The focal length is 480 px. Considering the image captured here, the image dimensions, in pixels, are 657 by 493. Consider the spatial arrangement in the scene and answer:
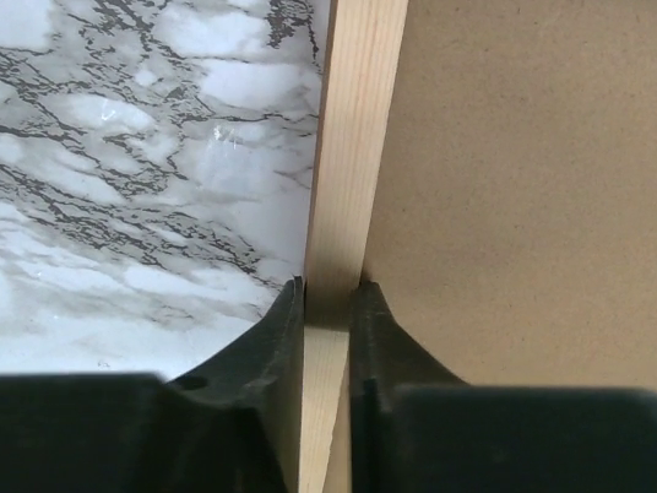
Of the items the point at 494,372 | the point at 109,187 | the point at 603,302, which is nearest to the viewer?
the point at 109,187

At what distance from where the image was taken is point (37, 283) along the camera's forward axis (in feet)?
0.516

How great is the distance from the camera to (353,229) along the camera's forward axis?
13.4cm

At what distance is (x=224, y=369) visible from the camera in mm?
82

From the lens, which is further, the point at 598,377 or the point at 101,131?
the point at 598,377

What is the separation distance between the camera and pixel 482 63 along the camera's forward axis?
0.118m

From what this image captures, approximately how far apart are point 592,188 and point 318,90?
0.282 feet

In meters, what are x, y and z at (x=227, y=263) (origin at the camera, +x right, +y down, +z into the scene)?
(-0.032, 0.005, 0.155)

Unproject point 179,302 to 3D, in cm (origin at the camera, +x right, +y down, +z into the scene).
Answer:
(-4.9, 1.8, 16.3)

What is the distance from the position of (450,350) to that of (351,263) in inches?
2.51

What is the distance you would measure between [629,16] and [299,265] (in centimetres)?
11.4

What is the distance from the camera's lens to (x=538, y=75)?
0.120 meters

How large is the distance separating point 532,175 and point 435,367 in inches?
3.12

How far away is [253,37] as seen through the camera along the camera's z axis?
118 millimetres

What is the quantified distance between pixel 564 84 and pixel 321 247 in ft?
0.257

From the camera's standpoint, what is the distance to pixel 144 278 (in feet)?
0.516

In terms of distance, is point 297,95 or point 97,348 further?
point 97,348

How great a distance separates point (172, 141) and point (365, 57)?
0.058 m

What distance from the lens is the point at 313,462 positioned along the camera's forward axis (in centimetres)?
18.1

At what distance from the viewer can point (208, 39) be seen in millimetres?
119

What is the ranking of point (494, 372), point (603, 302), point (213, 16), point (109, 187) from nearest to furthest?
point (213, 16) → point (109, 187) → point (603, 302) → point (494, 372)

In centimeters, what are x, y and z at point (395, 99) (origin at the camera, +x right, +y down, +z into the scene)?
(1.7, -3.8, 12.4)
